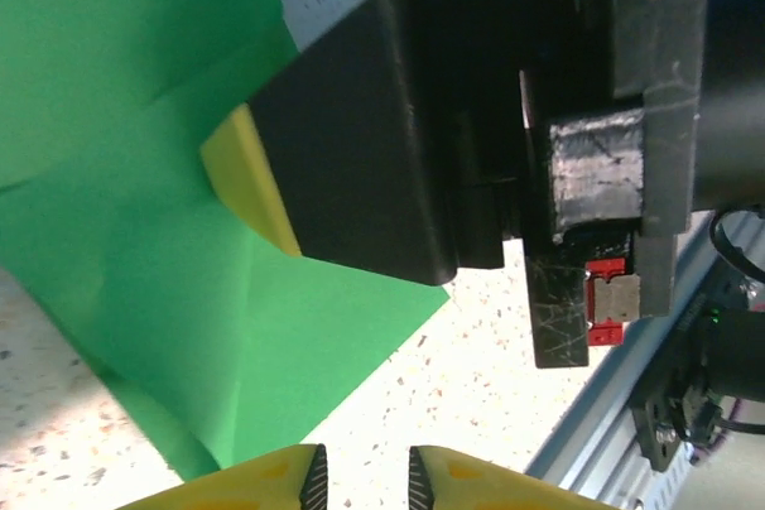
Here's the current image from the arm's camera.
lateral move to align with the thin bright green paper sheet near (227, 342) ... 0.04 meters left
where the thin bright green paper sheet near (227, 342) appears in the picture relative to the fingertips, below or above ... above
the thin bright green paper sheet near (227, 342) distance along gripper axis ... 0.05 meters
